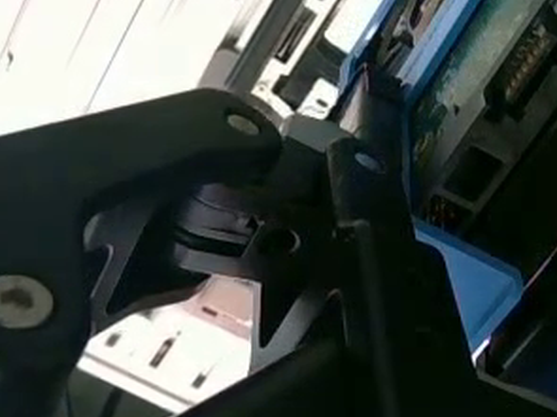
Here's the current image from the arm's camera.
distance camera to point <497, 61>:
13.0 centimetres.
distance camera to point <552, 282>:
12.8 centimetres.
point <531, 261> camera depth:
13.7 centimetres.
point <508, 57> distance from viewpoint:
12.7 centimetres.
